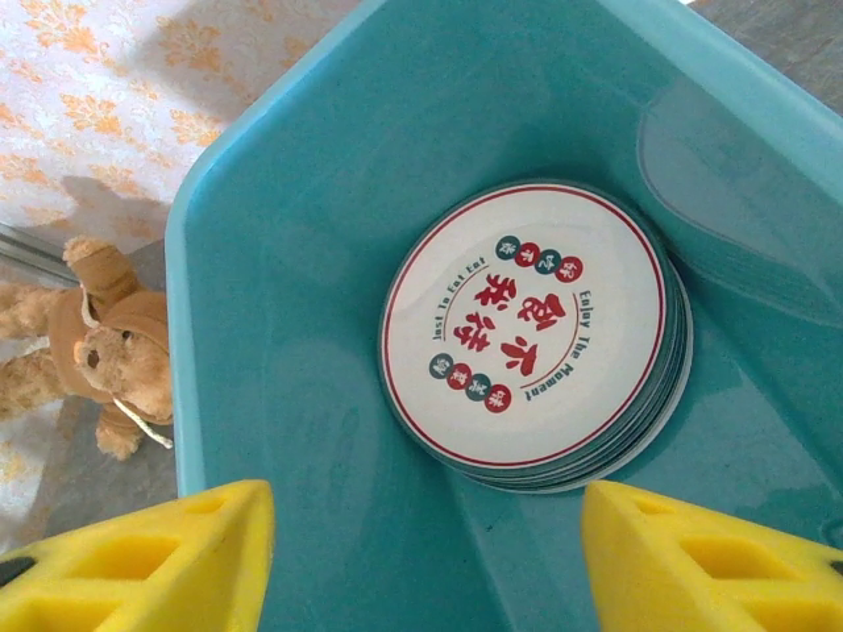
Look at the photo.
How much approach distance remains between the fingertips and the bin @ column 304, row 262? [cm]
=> 22.3 centimeters
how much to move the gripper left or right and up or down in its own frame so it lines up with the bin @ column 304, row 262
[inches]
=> left by 2.9 inches and down by 1.4 inches
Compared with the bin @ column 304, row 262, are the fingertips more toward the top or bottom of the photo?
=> bottom
